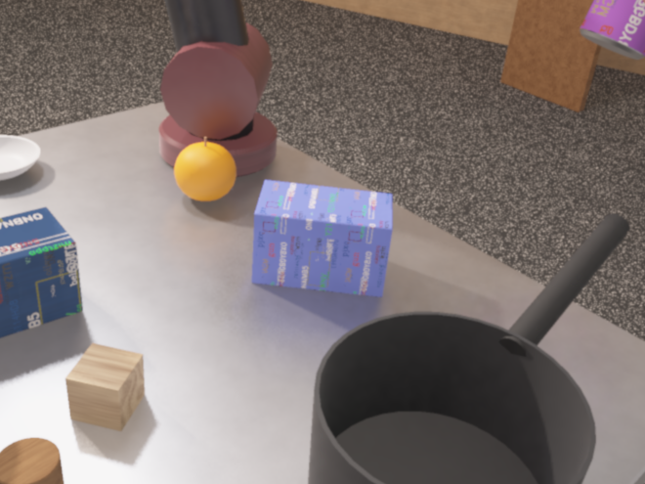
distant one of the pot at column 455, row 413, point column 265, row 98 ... Point column 265, row 98
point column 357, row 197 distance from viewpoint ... 0.705 metres
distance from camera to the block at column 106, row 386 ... 0.523 metres
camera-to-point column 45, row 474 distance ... 0.459 metres
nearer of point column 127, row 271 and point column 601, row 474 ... Point column 601, row 474
